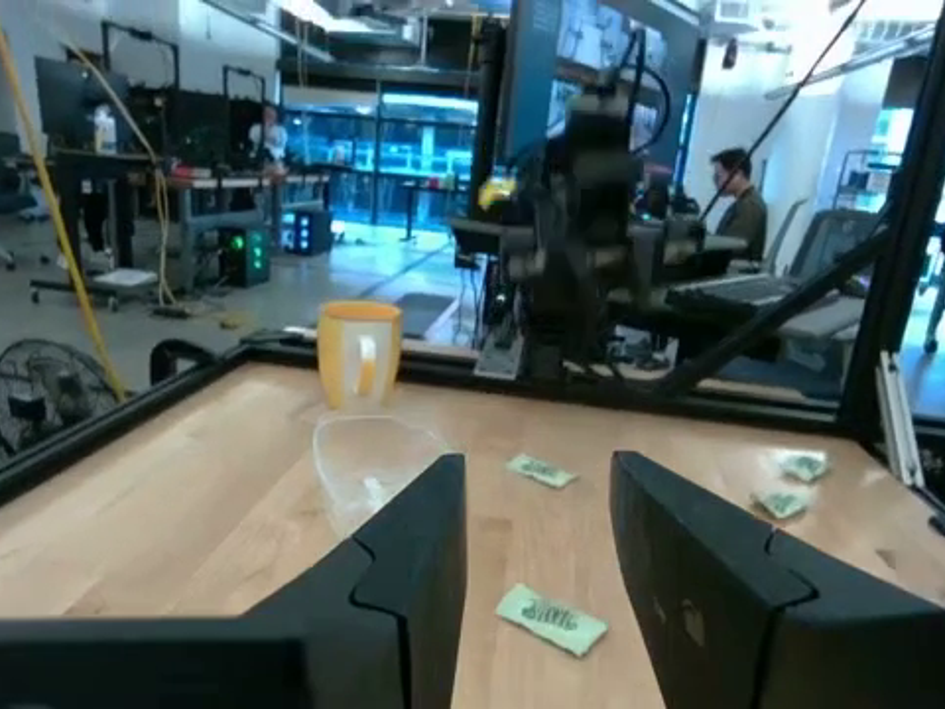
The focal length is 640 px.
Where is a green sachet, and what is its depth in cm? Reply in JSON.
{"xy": [564, 627], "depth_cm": 36.7}
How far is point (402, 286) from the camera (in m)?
4.299
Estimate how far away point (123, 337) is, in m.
3.226
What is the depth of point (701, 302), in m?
0.985
